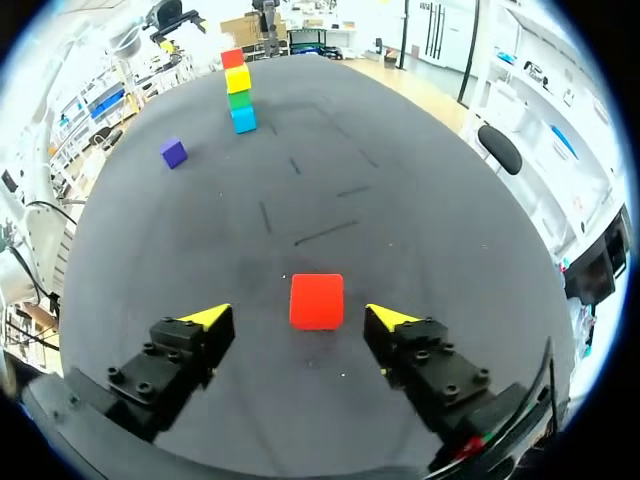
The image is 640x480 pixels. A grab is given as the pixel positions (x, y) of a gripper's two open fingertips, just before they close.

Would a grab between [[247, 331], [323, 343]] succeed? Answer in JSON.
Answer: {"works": false, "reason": "slips"}

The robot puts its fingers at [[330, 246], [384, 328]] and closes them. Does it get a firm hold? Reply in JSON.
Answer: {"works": false, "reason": "slips"}

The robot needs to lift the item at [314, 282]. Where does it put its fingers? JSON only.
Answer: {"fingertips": [[278, 307], [356, 307]]}

